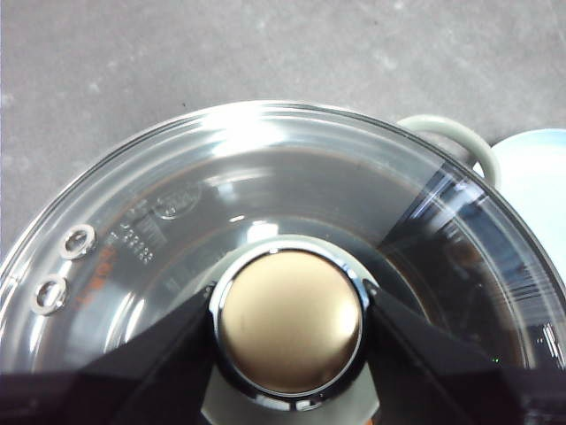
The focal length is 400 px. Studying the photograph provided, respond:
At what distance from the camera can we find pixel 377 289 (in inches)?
4.77

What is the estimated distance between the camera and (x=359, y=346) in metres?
0.105

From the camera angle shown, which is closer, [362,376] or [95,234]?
[362,376]

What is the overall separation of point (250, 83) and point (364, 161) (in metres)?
0.226

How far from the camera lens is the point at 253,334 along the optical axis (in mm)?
104

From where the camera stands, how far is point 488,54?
418 millimetres

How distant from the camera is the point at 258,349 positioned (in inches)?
4.05

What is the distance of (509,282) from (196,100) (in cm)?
31.0

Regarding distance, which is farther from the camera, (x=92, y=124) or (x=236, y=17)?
(x=236, y=17)

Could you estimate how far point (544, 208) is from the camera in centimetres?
34.0

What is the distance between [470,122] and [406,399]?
34.2 cm

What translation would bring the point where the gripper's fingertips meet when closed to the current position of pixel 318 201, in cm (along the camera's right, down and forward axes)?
(1.6, -3.3, 8.3)

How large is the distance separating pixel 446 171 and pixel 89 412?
0.181 metres

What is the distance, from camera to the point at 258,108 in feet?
0.668

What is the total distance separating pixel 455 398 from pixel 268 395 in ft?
0.150

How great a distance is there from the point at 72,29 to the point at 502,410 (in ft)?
1.660

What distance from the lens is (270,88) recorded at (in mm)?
393

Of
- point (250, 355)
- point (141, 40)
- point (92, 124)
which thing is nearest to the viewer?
point (250, 355)

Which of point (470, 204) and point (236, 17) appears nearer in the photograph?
point (470, 204)

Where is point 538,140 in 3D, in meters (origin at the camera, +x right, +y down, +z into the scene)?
(0.221, -0.065, 0.359)

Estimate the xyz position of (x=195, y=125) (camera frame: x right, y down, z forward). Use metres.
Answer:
(-0.047, -0.044, 0.202)

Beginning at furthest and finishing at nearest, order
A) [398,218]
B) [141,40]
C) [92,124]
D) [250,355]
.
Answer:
[141,40]
[92,124]
[398,218]
[250,355]

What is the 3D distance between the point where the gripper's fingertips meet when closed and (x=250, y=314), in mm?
29

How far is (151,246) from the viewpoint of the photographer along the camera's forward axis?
0.203 meters

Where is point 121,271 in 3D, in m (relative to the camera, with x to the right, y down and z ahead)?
(-0.082, 0.029, 0.198)

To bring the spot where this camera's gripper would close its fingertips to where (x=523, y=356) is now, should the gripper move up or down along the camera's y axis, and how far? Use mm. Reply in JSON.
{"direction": "down", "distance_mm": 36}

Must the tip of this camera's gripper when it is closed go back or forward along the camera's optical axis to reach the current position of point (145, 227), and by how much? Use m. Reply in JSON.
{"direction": "forward", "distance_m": 0.068}
